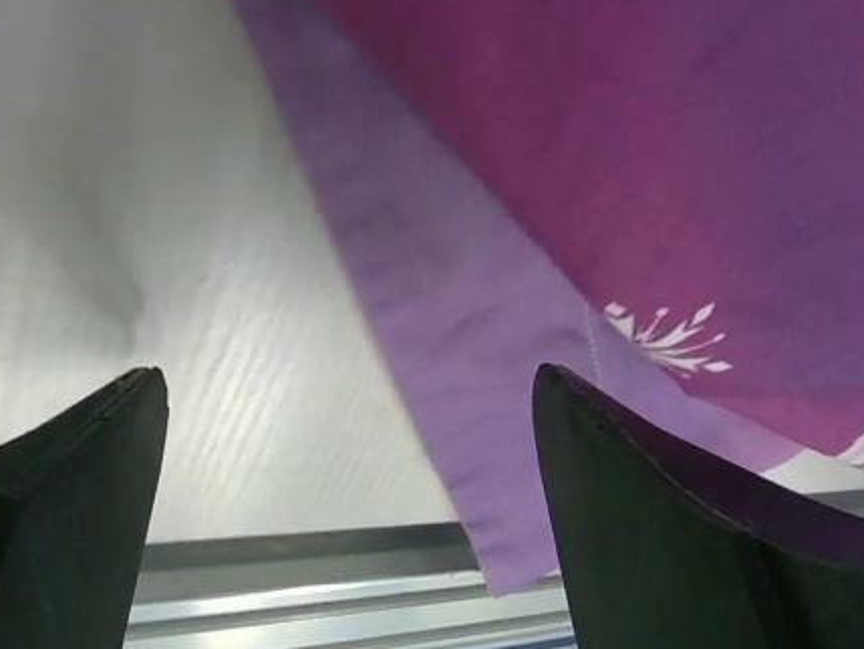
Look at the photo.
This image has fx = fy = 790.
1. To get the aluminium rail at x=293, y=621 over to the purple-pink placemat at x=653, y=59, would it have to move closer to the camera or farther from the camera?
closer
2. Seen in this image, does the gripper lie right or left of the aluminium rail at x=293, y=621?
right
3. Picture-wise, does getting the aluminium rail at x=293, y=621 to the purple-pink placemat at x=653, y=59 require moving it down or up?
up
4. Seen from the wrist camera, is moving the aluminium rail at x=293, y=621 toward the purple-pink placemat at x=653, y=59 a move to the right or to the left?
right
